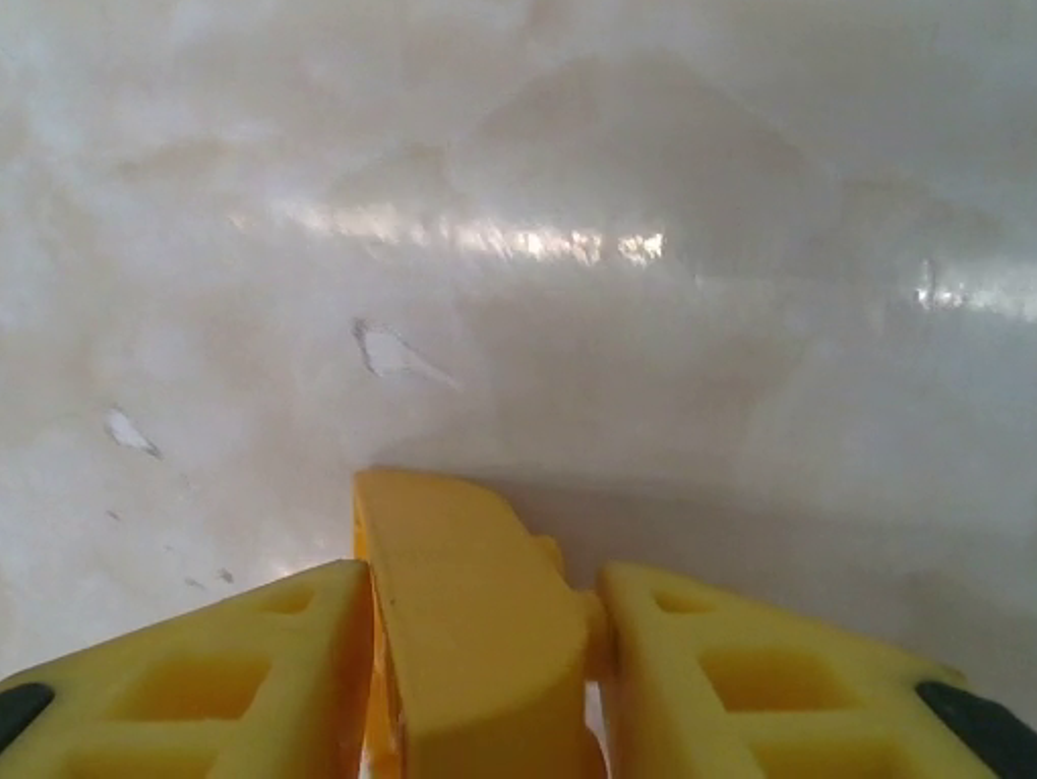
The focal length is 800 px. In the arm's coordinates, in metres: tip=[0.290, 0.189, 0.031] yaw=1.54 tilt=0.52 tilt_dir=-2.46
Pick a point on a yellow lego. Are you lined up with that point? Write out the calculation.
Yellow lego: pixel (454, 641)
Where the gripper would land: (485, 601)
Error right in the image ≈ 0.004 m
Error up in the image ≈ 0.005 m (as if seen from straight overhead; perspective puts the point's pixel below the landing spot)
Image right, in the arm's axes = (cos(yaw), sin(yaw)) = (cos(1.54), sin(1.54)) = (0.031, 1.000)
Image up, in the arm's axes = (-sin(yaw), cos(yaw)) = (-1.000, 0.031)
Move = error right · image right + error up · image up = 0.004 · (0.031, 1.000) + 0.005 · (-1.000, 0.031) = (-0.005, 0.004) m
Goal = tip + move = (0.290, 0.189) + (-0.005, 0.004) = (0.285, 0.193) m
Length of the move = √((-0.005)² + 0.004²) = 0.006 m
Lined up (within 0.02 m)? 0.006 < 0.02, so yes
